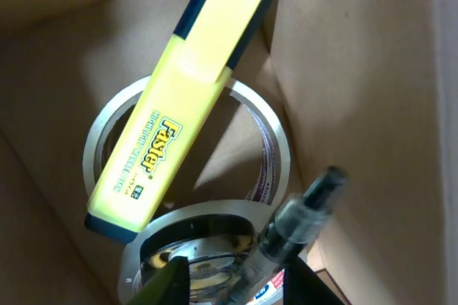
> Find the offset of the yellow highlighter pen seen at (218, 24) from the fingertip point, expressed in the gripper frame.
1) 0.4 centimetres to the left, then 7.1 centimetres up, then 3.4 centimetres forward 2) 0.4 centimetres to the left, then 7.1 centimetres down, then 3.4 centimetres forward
1) 0.4 centimetres to the left, then 7.1 centimetres up, then 3.4 centimetres forward
